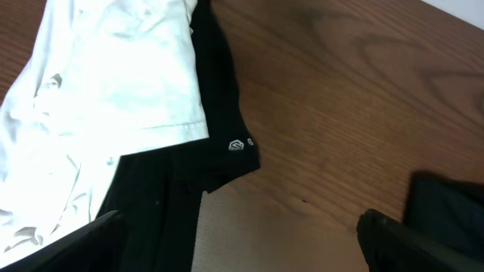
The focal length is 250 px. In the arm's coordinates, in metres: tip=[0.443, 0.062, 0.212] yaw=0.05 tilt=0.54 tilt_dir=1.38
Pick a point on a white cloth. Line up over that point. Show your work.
White cloth: pixel (101, 102)
Spot straight below the gripper: (219, 175)
Offset right in the picture ~ -0.132 m
Offset up in the picture ~ 0.080 m
Picture right, in the arm's axes = (cos(yaw), sin(yaw)) = (cos(0.05), sin(0.05)) = (0.999, 0.050)
Picture up, in the arm's axes = (-sin(yaw), cos(yaw)) = (-0.050, 0.999)
Move = offset right * picture right + offset up * picture up = -0.132 * (0.999, 0.050) + 0.080 * (-0.050, 0.999) = (-0.136, 0.073) m
New position = tip + move = (0.443, 0.062) + (-0.136, 0.073) = (0.307, 0.135) m
Distance to move = sqrt((-0.136)**2 + 0.073**2) = 0.154 m
Lined up to begin with (within 0.02 m)? 0.154 >= 0.02, so no
